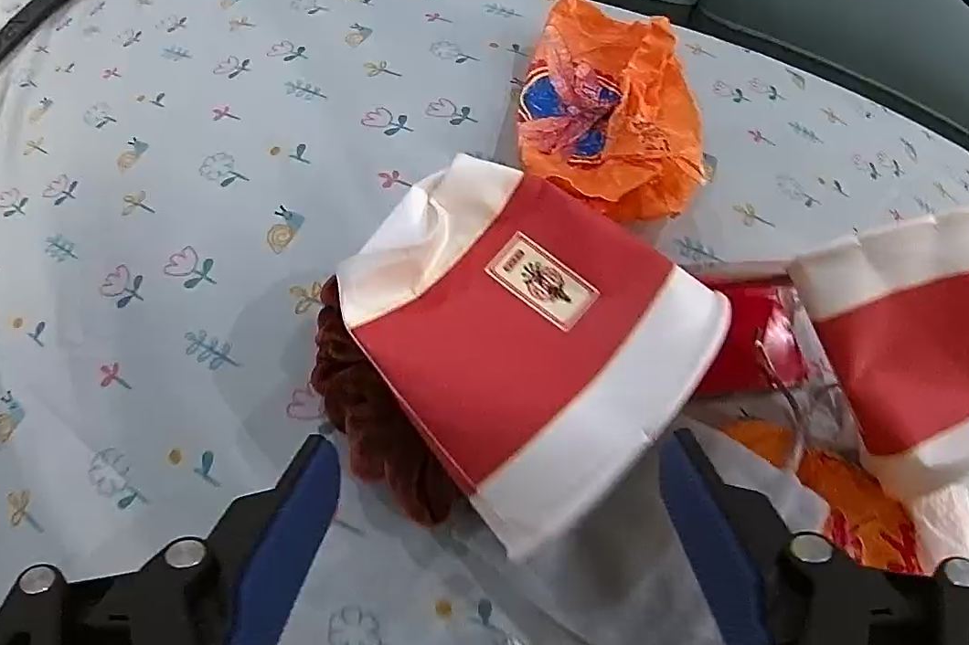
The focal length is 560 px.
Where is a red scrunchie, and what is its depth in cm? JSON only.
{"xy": [385, 447], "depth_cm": 14.6}
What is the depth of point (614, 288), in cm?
14.1
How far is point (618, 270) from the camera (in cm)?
14.3
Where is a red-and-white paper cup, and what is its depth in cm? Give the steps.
Pixel: (542, 343)
Endpoints: (389, 216), (643, 451)
Size in the image = sqrt((643 - 389)**2 + (451 - 216)**2) = 346 px
Physical size ~ 8.4 cm
Distance from the camera = focal length * physical size / size in the image = 560 * 8.4 / 346 = 13.6 cm
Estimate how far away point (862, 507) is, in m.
0.150
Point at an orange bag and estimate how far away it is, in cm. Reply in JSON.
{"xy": [609, 125], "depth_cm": 24.2}
